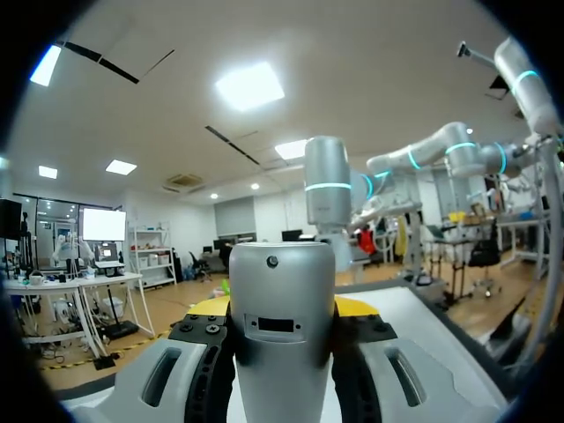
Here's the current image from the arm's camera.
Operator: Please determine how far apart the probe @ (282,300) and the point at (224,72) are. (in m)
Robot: 2.12m.
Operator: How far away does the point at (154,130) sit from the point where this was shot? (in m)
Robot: 1.97m.
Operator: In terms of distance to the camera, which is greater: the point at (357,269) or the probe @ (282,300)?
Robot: The point at (357,269).
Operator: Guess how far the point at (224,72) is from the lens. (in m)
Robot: 1.40m.
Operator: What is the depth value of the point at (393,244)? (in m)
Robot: 4.23m.
